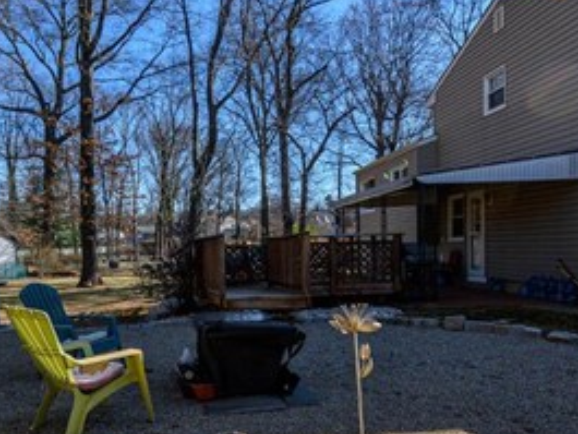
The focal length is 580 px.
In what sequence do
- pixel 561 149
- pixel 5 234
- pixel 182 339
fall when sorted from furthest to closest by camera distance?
1. pixel 5 234
2. pixel 561 149
3. pixel 182 339

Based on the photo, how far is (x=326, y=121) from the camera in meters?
28.4

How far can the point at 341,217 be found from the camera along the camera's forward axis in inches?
941

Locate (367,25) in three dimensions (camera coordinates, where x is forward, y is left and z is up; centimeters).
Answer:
(2669, -333, 829)

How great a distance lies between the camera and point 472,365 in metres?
5.70

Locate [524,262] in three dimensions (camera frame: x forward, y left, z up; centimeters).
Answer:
(1197, -468, -97)

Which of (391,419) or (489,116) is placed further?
(489,116)

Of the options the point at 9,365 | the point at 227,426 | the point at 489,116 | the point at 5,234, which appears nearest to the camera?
the point at 227,426

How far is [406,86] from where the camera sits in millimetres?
27378

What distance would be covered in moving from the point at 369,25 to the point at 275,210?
1707cm

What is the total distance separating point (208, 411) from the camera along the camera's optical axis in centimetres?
426

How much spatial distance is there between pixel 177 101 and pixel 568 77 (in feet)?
64.1

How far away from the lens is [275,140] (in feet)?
93.0

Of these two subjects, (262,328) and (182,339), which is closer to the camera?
(262,328)

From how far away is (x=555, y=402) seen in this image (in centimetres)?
448

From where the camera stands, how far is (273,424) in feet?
13.0

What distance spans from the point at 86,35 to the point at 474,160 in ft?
36.0

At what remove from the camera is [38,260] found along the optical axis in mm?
21199

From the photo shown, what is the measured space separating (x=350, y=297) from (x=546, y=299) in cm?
383

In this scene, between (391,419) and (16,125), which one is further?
(16,125)

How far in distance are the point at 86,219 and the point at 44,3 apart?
6070mm

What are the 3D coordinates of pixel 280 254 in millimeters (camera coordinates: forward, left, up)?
(10301, 184, -690)

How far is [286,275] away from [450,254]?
6.29 metres
